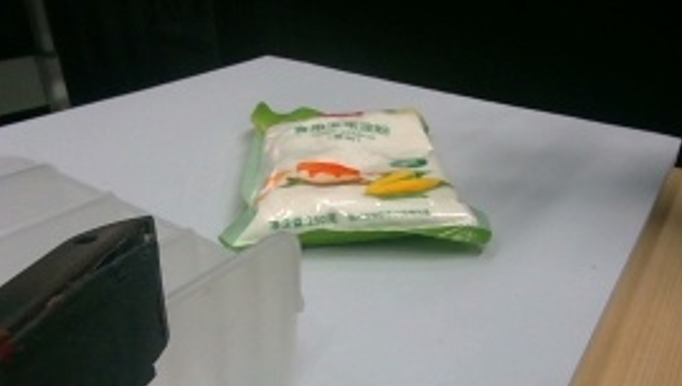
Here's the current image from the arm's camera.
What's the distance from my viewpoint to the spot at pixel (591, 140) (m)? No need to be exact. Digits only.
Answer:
0.48
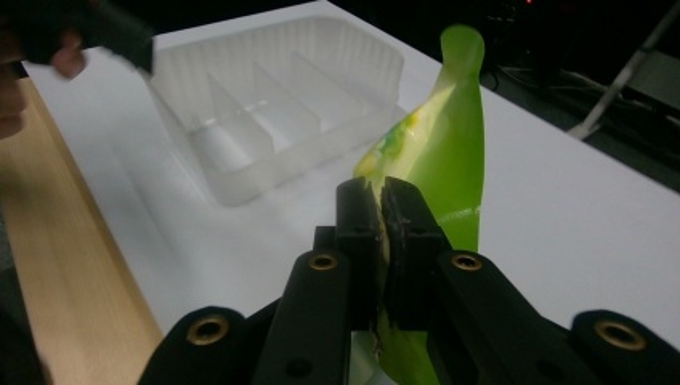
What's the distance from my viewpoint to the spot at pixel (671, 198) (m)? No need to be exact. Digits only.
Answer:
0.39
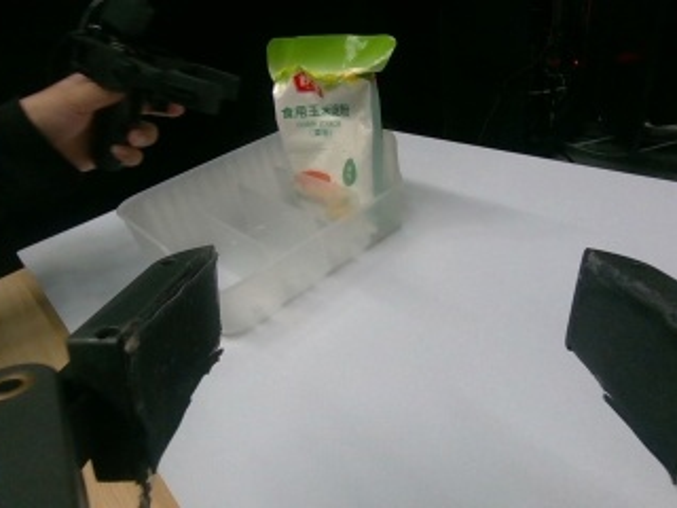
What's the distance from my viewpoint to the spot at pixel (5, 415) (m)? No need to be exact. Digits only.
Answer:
0.06
